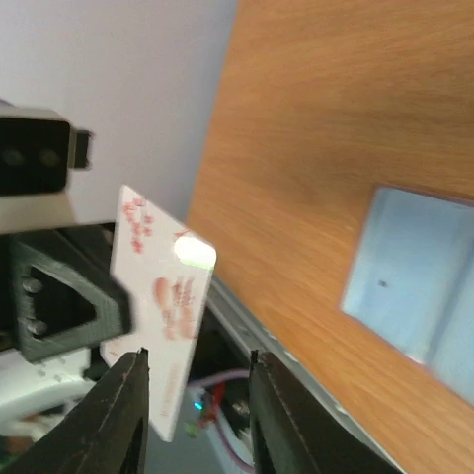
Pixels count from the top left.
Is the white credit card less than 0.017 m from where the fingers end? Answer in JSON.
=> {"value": false}
